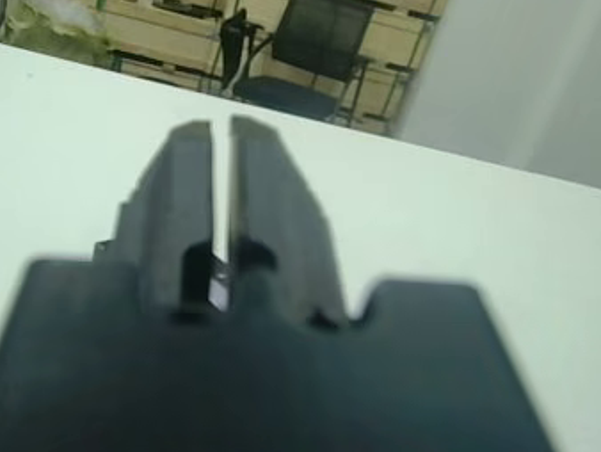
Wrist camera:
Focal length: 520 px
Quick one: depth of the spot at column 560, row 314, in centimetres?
About 39.8 centimetres from the camera.
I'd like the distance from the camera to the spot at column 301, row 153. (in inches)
About 21.6 inches from the camera.
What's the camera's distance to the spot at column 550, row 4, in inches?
Approximately 103.8 inches.
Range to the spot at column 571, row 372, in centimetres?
About 33.2 centimetres from the camera.
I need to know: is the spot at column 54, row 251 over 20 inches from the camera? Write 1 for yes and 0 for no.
0
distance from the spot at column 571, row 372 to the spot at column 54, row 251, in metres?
~0.296 metres
